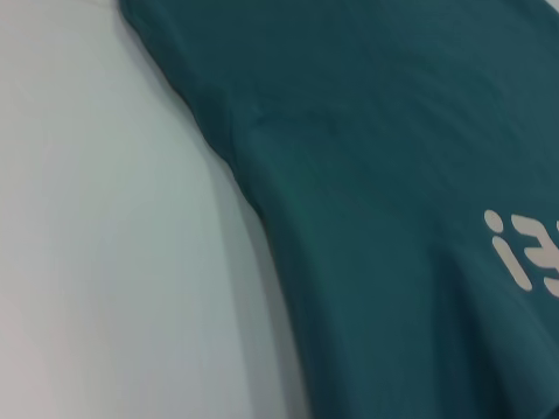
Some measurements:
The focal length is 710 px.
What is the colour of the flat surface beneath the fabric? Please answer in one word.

White

closest to cam between the spot at pixel <483, 246> and the shirt at pixel <384, 96>?

The spot at pixel <483, 246>.

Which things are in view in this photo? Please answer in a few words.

Teal fabric with pale lettering, white surface

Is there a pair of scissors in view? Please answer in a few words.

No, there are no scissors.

distance the spot at pixel <551, 65> and the shirt at pixel <384, 96>
I need it in millimetres.

276mm.

